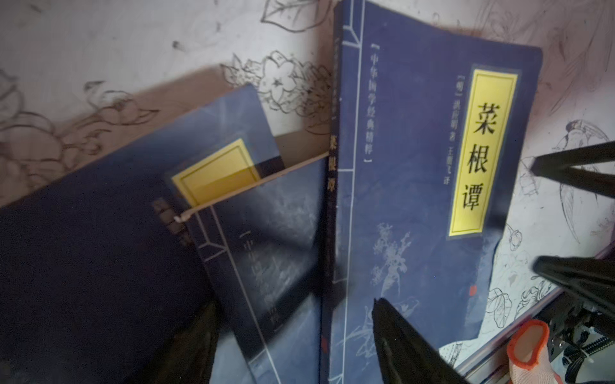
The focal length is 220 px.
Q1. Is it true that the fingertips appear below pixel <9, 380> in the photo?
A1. no

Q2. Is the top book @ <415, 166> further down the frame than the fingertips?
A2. no

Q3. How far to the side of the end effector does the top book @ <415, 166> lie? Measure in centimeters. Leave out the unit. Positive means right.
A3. 6.4

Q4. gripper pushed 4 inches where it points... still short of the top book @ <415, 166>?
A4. no

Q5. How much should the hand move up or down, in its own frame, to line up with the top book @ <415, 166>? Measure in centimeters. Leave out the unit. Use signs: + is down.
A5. -4.7

